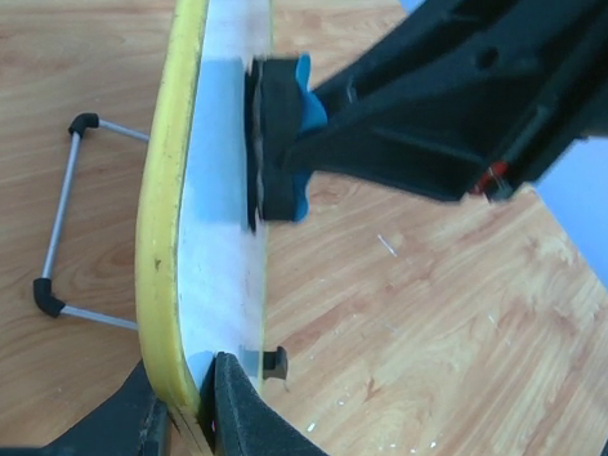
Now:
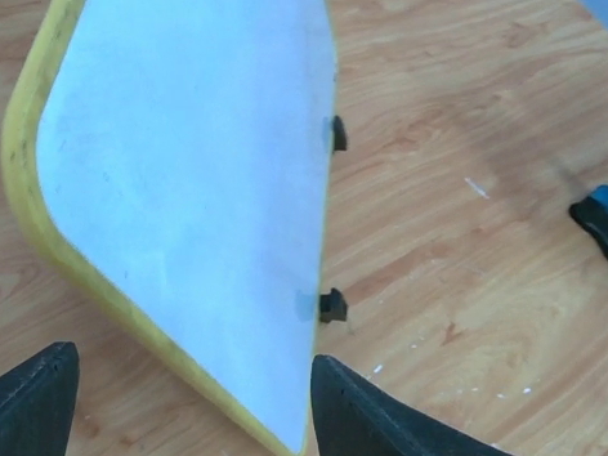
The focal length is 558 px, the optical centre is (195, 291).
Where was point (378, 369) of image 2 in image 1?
[311, 427]
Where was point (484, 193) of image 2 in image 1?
[393, 251]
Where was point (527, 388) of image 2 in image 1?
[433, 442]
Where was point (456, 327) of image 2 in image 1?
[375, 383]
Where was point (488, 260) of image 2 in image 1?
[399, 317]
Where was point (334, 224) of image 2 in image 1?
[268, 274]
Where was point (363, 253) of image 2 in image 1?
[295, 305]
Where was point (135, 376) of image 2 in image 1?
hidden
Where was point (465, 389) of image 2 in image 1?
[385, 445]
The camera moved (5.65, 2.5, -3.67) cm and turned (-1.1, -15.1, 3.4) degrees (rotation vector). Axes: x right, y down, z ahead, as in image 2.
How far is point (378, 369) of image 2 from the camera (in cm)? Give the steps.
Same point in image 1: (311, 427)
Lens distortion: small
Corrected for the turn = (311, 427) rotated by (1.1, 15.1, -3.4) degrees = (485, 416)
Parallax in x = 485 - 378 = 107 px
Pixels from centre = 485 - 195 = 290 px
Depth = (focal length * move right - pixels from centre * move ahead) / parallax = (558 * 5.65 - 290 * (-3.67)) / 107 = (3152.7 - (-1064.3)) / 107 = 4217 / 107 = 39.4 cm
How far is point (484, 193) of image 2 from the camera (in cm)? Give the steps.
Same point in image 1: (393, 251)
Lens distortion: small
Corrected for the turn = (393, 251) rotated by (1.1, 15.1, -3.4) degrees = (577, 215)
Parallax in x = 577 - 484 = 93 px
Pixels from centre = 577 - 195 = 382 px
Depth = (focal length * move right - pixels from centre * move ahead) / parallax = (558 * 5.65 - 382 * (-3.67)) / 93 = (3152.7 - (-1401.94)) / 93 = 4554.64 / 93 = 49.0 cm
